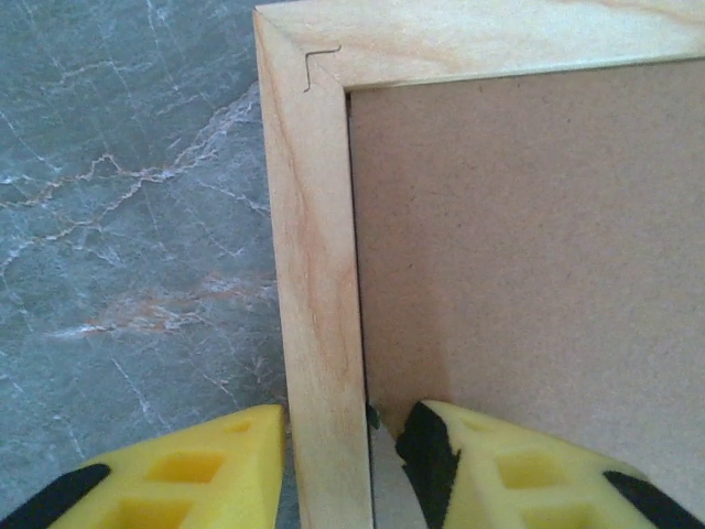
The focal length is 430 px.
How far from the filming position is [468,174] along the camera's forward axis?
84mm

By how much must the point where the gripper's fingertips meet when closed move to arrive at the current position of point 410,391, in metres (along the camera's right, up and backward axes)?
(0.013, 0.007, -0.001)

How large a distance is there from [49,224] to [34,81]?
0.104 ft

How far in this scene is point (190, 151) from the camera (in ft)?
0.31

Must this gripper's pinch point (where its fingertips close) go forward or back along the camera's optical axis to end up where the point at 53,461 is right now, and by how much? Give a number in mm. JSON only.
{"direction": "forward", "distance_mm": 17}

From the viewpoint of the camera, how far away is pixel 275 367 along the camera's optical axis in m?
0.10

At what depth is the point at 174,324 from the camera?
0.334ft

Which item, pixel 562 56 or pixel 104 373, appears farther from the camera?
pixel 104 373

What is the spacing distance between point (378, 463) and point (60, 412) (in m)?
0.08

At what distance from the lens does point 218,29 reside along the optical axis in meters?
0.09

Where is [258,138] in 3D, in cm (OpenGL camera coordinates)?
(-1.9, 2.7, -9.3)

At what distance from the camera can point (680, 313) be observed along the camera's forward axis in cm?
8.7

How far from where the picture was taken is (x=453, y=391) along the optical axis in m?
0.09

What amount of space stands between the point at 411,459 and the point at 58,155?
0.342ft

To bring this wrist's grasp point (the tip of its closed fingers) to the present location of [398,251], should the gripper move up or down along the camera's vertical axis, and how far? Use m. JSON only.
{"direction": "up", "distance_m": 0.037}

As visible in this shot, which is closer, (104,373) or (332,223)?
(332,223)

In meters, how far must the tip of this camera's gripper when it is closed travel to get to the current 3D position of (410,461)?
0.01

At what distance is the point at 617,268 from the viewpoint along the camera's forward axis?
0.09m

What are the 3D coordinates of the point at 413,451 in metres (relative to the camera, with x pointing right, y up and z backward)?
(0.014, -0.040, -0.093)

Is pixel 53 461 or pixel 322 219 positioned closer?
pixel 322 219

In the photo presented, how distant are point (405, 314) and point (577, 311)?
0.04m

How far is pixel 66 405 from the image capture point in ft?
0.35

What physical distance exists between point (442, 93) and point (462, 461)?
0.06m

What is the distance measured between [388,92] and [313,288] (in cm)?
3.9

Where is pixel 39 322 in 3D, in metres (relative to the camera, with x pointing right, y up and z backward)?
(-0.075, -0.014, -0.105)
